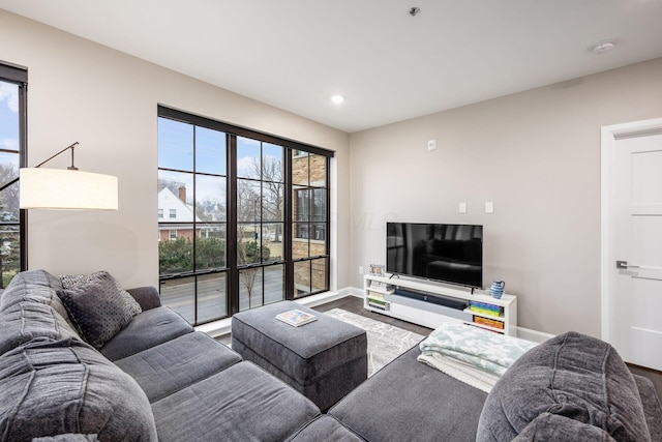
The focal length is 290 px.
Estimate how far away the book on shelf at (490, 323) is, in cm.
298.6
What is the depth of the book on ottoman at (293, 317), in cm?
224.9
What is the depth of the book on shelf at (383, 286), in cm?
387.8
